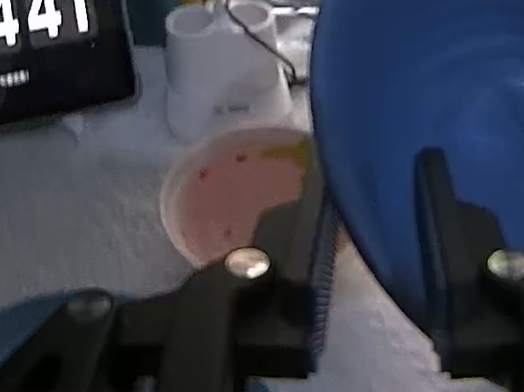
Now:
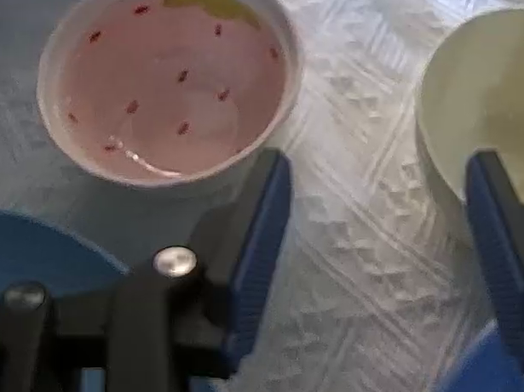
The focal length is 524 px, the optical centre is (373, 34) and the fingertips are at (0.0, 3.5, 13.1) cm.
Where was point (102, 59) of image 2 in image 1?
[210, 193]
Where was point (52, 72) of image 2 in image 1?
[174, 198]
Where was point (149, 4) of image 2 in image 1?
[247, 155]
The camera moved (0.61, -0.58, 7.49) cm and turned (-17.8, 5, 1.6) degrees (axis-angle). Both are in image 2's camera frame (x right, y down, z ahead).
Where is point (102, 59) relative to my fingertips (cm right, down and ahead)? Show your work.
Match in image 1: (210, 193)
Lens distortion: too large to triangulate
Estimated depth ~ 23.3 cm
Right of the camera ~ -13.3 cm
Down from the camera ~ 1.2 cm
Offset = (right, down, depth) - fingertips = (-13.3, 1.2, 23.3) - (0.0, 3.5, 13.1) = (-13.3, -2.3, 10.2) cm
Between the fingers? no
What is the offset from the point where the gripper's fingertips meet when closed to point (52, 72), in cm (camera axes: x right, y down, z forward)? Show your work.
Match in image 1: (174, 198)
Lens distortion: too large to triangulate
Estimated depth ~ 20.0 cm
Right of the camera ~ -14.2 cm
Down from the camera ~ 1.7 cm
Offset = (right, down, depth) - fingertips = (-14.2, 1.7, 20.0) - (0.0, 3.5, 13.1) = (-14.2, -1.8, 6.9) cm
Between the fingers? no
